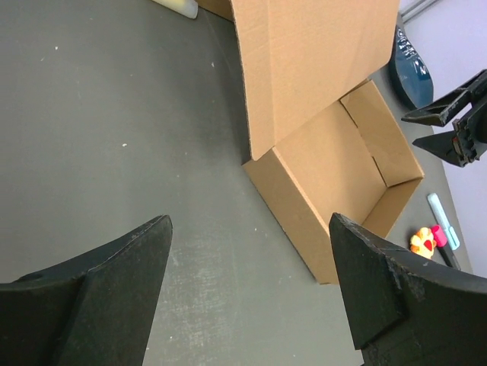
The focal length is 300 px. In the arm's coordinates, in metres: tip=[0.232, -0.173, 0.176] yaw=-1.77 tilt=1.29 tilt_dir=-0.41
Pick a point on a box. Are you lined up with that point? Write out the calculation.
Box: pixel (330, 150)
Going straight down, the gripper lands at: (152, 253)
Error right in the picture ≈ 0.253 m
Error up in the picture ≈ 0.171 m
Picture right, in the arm's axes = (cos(yaw), sin(yaw)) = (cos(-1.77), sin(-1.77)) = (-0.198, -0.980)
Picture up, in the arm's axes = (-sin(yaw), cos(yaw)) = (0.980, -0.198)
Move = error right × picture right + error up × picture up = 0.253 × (-0.198, -0.980) + 0.171 × (0.980, -0.198) = (0.117, -0.282) m
Goal = tip + move = (0.232, -0.173) + (0.117, -0.282) = (0.349, -0.455) m
Distance to move = √(0.117² + (-0.282)²) = 0.305 m
Lined up (within 0.02 m)? 0.305 ≥ 0.02, so no
